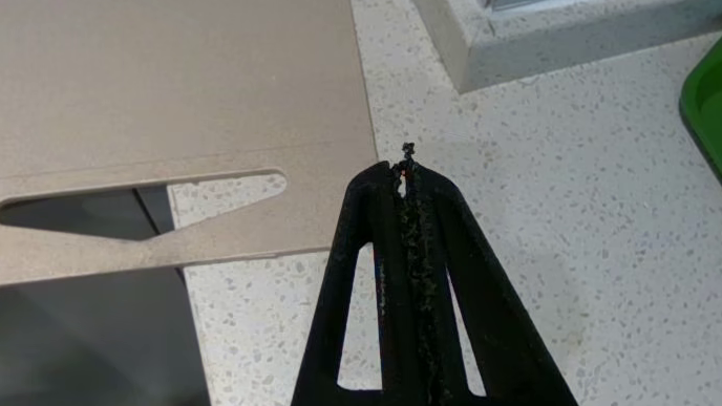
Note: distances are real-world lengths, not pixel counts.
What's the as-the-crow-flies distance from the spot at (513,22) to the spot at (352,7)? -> About 0.099m.
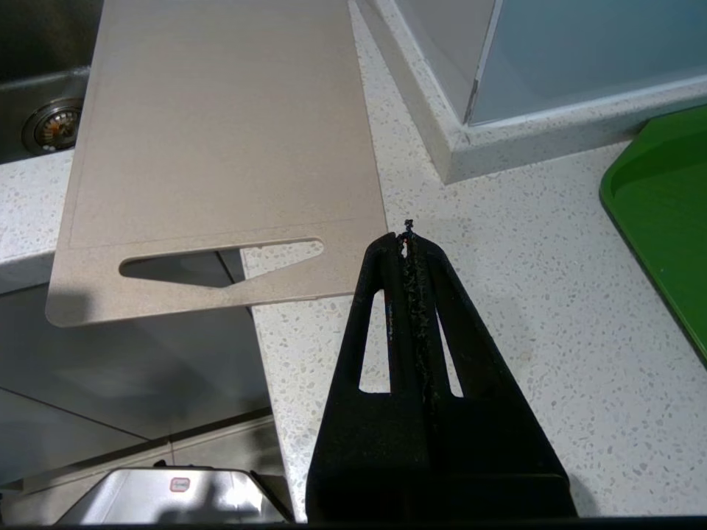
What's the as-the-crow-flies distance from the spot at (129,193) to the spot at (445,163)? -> About 0.247m.
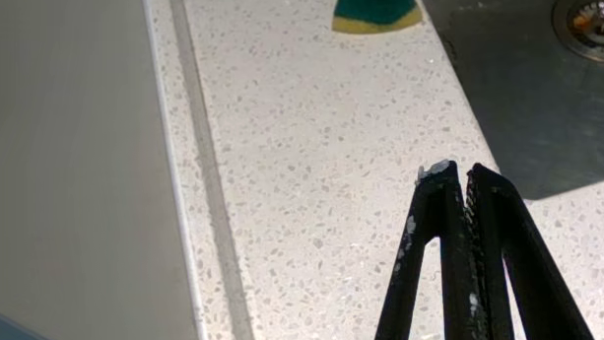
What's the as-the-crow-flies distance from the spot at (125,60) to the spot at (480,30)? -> About 0.515m.
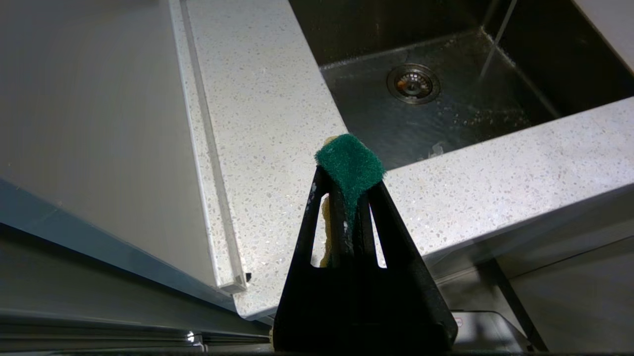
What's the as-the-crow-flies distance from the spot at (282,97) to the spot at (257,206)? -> About 0.149m.
